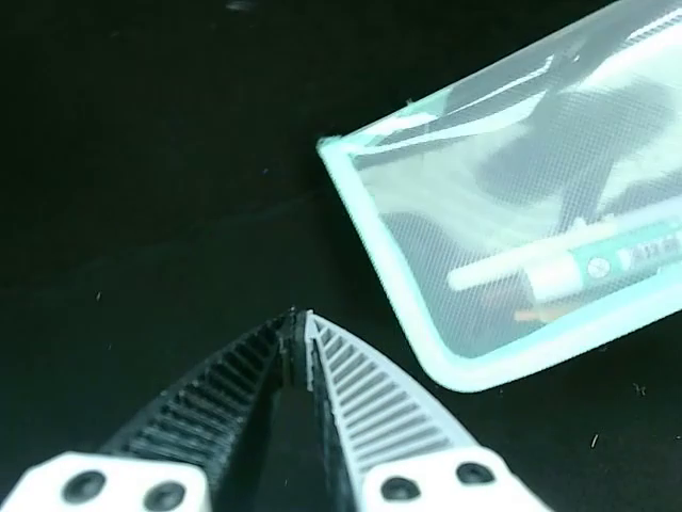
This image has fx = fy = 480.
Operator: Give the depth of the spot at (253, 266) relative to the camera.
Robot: 218 mm
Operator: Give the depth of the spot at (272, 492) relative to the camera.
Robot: 257 mm
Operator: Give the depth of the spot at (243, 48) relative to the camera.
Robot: 193 mm
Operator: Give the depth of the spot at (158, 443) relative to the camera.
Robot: 82 mm
